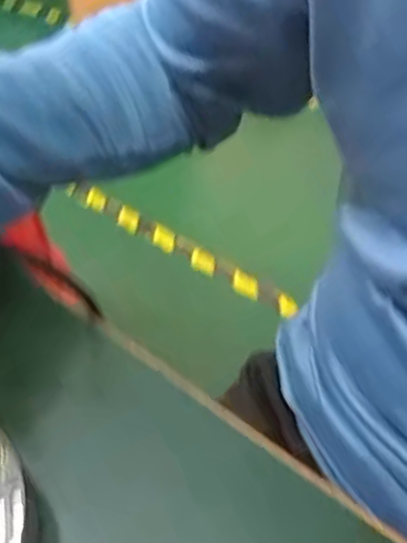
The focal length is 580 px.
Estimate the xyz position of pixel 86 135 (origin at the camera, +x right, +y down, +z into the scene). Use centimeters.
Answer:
(-6.9, -7.7, 35.0)

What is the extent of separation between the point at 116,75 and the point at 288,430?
0.273 metres

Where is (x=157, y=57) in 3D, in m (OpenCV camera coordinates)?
(-0.030, -0.133, 0.387)

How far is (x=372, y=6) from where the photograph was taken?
0.249 m

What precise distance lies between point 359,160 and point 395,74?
53 millimetres

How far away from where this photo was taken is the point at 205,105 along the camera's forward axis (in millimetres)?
386

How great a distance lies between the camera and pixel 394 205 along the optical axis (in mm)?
298

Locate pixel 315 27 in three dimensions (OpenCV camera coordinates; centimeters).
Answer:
(5.0, -10.6, 27.3)

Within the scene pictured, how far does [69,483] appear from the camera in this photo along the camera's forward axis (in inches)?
11.23

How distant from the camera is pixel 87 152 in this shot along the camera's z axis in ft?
1.156

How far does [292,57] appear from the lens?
1.121ft

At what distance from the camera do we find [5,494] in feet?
0.694

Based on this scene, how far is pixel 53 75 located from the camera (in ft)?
1.086

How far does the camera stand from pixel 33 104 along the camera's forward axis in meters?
0.317
